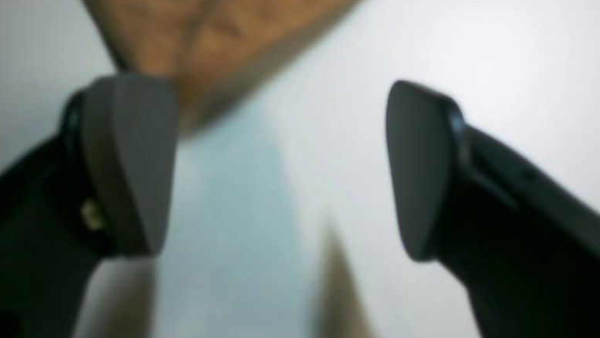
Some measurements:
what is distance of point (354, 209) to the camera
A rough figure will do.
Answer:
Approx. 0.15 m
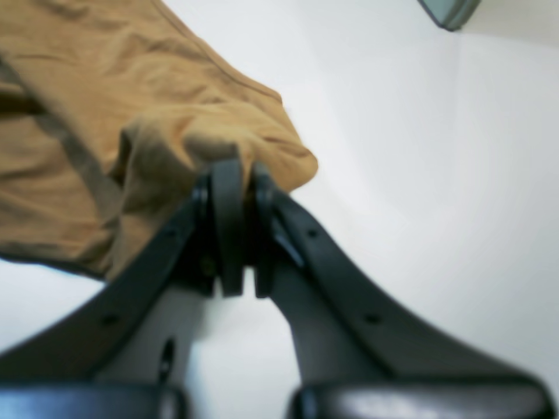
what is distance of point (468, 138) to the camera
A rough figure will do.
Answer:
Approx. 0.28 m
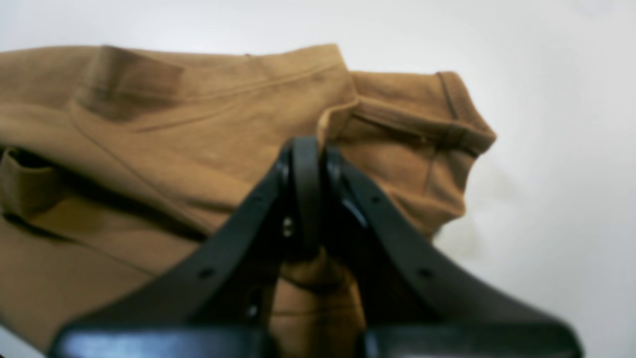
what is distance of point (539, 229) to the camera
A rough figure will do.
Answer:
Approx. 0.13 m
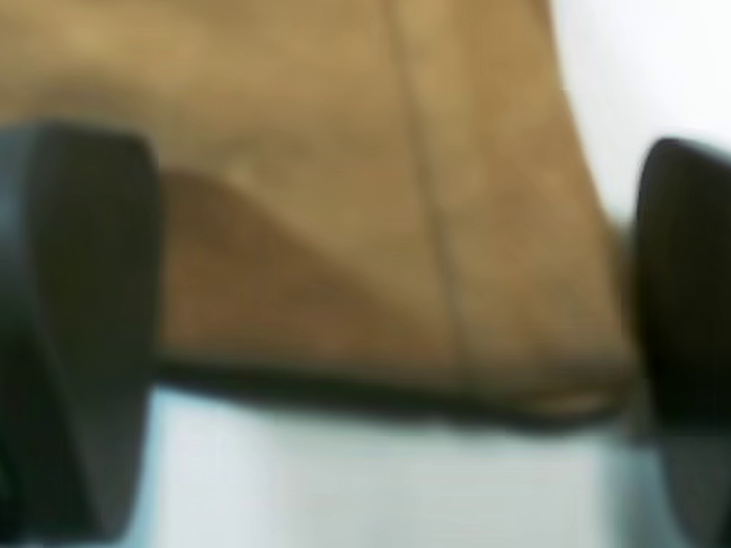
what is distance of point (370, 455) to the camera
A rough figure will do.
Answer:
Approx. 0.13 m
